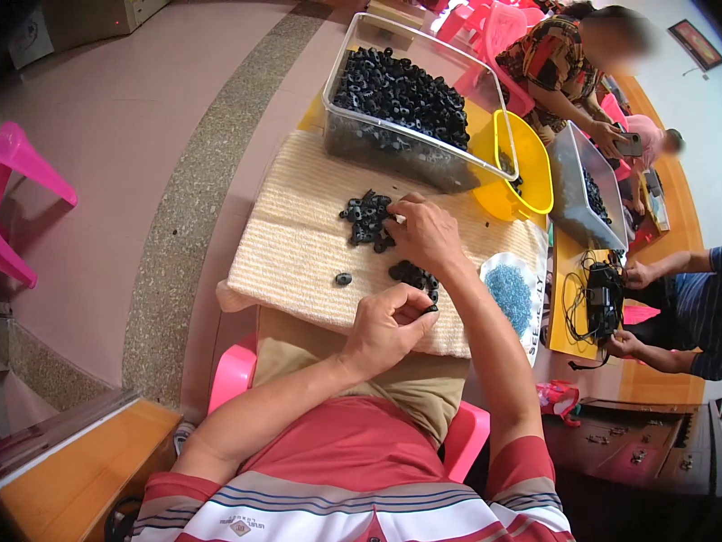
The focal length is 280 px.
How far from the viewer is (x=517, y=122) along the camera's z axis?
499mm

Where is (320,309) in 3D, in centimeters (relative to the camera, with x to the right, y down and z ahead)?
(-5.7, 5.3, 38.2)

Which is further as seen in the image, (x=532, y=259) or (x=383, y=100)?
(x=532, y=259)

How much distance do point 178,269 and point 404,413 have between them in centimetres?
77.8

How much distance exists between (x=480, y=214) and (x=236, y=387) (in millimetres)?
513

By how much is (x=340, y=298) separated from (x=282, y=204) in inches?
6.38

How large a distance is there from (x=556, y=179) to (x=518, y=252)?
0.275 m

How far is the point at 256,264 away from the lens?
365mm

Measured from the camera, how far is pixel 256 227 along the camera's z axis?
37.4 centimetres

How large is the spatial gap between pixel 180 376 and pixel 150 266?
1.207 ft

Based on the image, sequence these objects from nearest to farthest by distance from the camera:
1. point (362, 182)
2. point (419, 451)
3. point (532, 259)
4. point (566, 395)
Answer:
point (419, 451), point (362, 182), point (532, 259), point (566, 395)

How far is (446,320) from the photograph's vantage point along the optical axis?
43.6 cm

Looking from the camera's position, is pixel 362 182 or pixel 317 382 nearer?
pixel 317 382

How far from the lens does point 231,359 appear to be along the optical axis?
34.8cm

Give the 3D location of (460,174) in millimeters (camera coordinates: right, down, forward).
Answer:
(168, -164, 430)

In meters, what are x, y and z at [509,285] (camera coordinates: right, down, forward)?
(0.269, 0.026, 0.452)

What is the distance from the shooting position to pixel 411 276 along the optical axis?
42.9 cm

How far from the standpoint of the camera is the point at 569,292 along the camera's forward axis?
585 millimetres

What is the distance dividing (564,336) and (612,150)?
64.3 centimetres

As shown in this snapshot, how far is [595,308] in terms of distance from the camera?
59.4cm

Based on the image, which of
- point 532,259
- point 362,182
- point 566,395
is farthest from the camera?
point 566,395

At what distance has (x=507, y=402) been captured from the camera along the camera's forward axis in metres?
0.301

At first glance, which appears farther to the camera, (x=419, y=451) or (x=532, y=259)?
(x=532, y=259)
